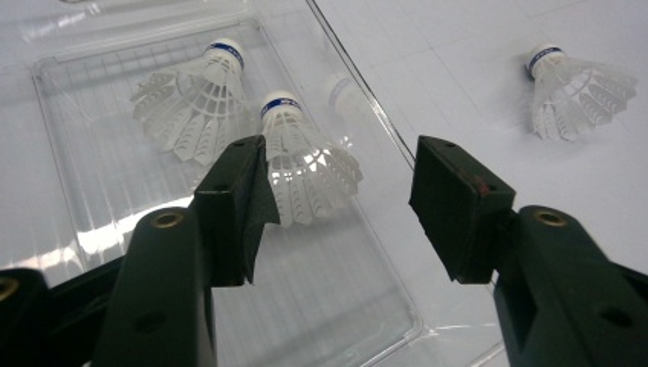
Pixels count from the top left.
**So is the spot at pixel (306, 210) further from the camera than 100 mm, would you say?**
Yes

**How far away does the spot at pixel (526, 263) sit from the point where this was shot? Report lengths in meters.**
0.070 m

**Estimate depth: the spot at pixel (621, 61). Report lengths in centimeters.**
31.0 cm

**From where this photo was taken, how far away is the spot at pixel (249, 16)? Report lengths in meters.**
0.258 m

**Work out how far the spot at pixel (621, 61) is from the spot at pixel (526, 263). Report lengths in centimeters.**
36.2 cm

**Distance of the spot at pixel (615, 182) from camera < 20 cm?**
No

